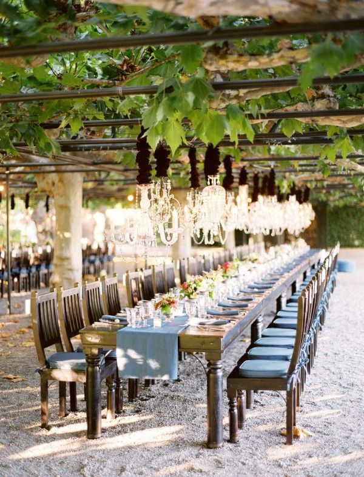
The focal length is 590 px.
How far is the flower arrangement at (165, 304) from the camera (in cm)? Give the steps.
Opposite edges: (154, 304), (176, 304)
Physical span: about 18.4 cm
Apparent span = 176 - 154 = 22 px
Depth = focal length * physical span / apparent span = 590 * 18.4 / 22 = 493.5 cm
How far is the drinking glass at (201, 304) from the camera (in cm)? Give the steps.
Opposite edges: (201, 291), (201, 318)
Physical span: about 23.1 cm
Apparent span = 318 - 291 = 27 px
Depth = focal length * physical span / apparent span = 590 * 23.1 / 27 = 504.8 cm
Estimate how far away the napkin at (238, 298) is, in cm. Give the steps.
Opposite edges: (227, 298), (253, 298)
Physical span: about 27.1 cm
Apparent span = 253 - 227 = 26 px
Depth = focal length * physical span / apparent span = 590 * 27.1 / 26 = 615.0 cm
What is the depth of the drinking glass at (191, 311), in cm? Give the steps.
Opposite edges: (190, 298), (190, 320)
Physical span: about 17.7 cm
Apparent span = 320 - 298 = 22 px
Depth = focal length * physical span / apparent span = 590 * 17.7 / 22 = 474.7 cm
